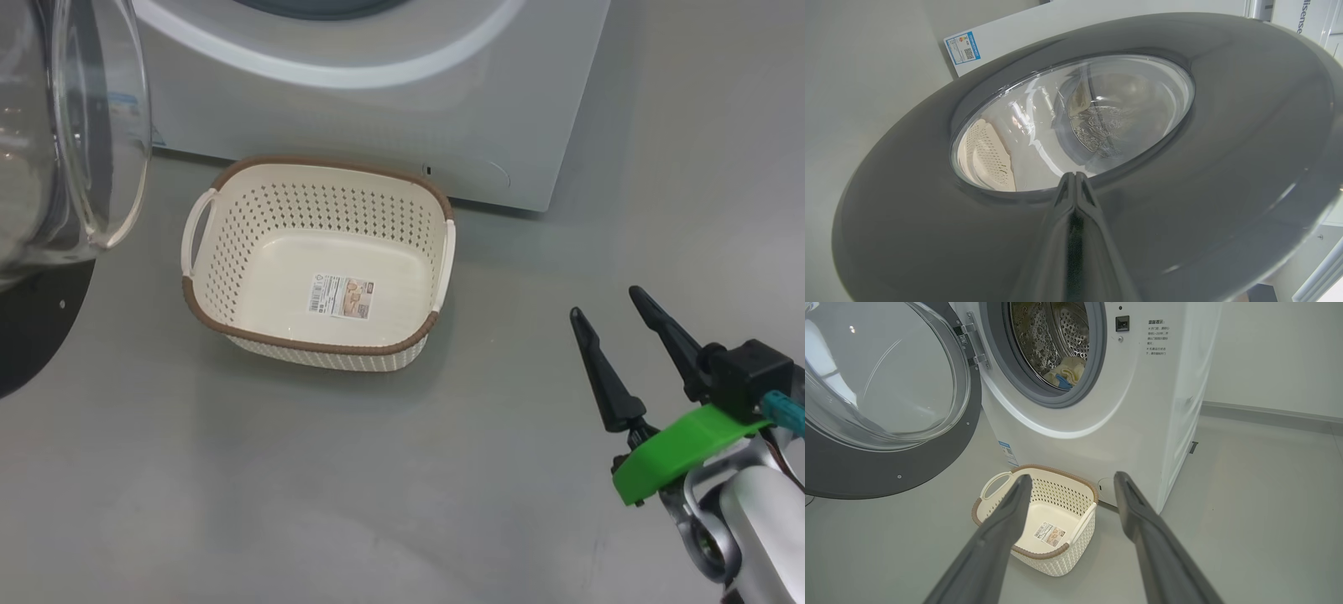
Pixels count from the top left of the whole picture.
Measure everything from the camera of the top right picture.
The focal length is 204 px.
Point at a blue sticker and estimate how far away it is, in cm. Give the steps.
Position in the image: (962, 47)
Edge pixels: (957, 36), (966, 62)
Size in the image = √((966 − 957)² + (62 − 36)²) = 28 px
Actual size ≈ 7.3 cm
Distance = focal length × actual size / size in the image = 204 × 7.3 / 28 = 53.2 cm
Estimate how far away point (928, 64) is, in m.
0.49
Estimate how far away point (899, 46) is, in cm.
43.6
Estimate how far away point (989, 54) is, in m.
0.53
